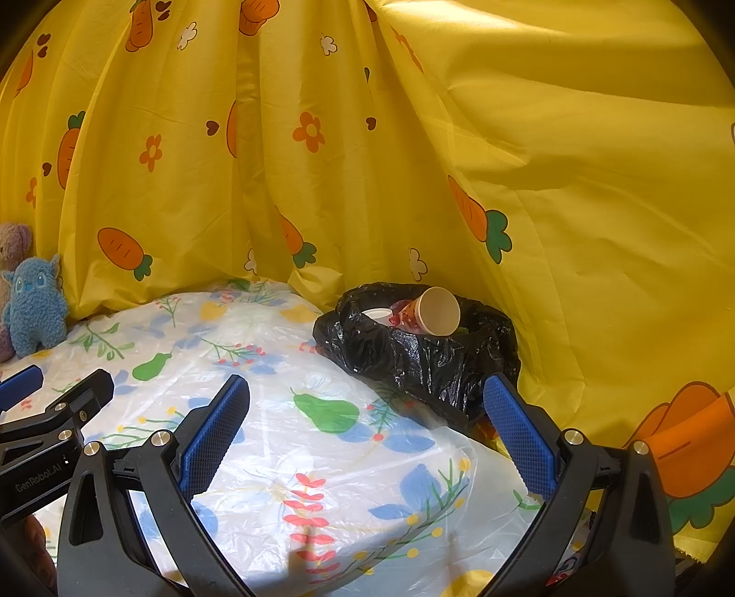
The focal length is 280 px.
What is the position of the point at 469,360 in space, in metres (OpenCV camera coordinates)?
(0.127, 0.073, 0.324)

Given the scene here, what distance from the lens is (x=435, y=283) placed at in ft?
1.724

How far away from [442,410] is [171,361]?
0.395m

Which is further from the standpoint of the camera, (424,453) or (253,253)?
(253,253)

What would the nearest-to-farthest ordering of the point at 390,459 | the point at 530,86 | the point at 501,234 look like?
1. the point at 530,86
2. the point at 390,459
3. the point at 501,234

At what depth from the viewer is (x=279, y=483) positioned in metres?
0.206

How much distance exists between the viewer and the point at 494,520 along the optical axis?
17.6 cm

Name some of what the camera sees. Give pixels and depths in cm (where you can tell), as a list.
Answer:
- paper cup [434, 312]: 39.5 cm
- black trash bag [423, 358]: 31.8 cm
- small white cup [378, 315]
- blue plush monster [35, 308]

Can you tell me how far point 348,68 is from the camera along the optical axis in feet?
1.542

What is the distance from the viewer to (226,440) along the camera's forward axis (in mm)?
82

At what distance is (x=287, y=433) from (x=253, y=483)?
74 millimetres

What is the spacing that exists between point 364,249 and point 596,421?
1.722 feet

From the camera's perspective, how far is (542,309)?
0.835 feet

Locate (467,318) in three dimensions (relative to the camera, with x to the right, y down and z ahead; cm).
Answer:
(17.0, 3.0, 45.4)

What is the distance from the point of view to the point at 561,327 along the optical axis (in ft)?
0.771

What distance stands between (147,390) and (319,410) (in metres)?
0.246

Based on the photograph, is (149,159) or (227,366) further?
(149,159)

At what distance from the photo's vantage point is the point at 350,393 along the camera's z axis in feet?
1.120
